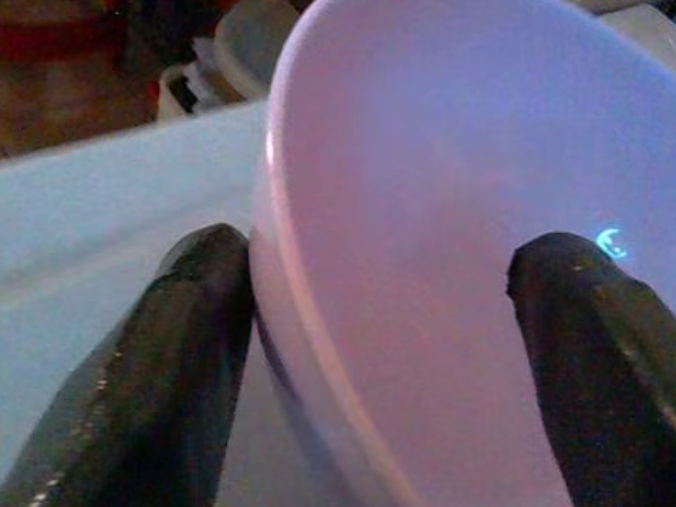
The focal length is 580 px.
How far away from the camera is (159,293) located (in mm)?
73

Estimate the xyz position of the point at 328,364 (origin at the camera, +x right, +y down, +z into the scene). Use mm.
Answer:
(-1, 13, 66)

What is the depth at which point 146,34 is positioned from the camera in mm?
1023

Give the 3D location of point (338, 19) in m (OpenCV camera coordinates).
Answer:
(0.000, -0.043, 0.103)

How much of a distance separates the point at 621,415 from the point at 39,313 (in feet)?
0.30

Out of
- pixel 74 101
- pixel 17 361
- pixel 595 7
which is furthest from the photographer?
pixel 74 101

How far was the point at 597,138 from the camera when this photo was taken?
0.16m

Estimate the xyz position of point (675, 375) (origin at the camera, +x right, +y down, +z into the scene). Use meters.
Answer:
(0.036, 0.013, 0.062)

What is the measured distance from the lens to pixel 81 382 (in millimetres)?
63

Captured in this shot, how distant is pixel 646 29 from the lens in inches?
15.10

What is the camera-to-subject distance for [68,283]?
0.10 m

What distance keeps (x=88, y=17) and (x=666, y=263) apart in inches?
37.62

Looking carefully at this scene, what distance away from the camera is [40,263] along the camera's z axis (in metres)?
0.10

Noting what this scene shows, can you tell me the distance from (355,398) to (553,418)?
35 millimetres

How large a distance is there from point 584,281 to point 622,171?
0.10 m

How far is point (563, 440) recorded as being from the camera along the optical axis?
8.1 cm

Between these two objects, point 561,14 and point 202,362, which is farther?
point 561,14

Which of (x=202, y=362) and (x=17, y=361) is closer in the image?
(x=202, y=362)

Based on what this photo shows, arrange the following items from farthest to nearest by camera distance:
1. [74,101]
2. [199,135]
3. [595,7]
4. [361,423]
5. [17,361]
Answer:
[74,101], [595,7], [199,135], [17,361], [361,423]

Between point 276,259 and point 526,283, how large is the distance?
1.71 inches

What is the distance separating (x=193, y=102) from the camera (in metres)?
0.77

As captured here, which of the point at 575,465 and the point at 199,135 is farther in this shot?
the point at 199,135

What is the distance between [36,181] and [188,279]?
0.183ft
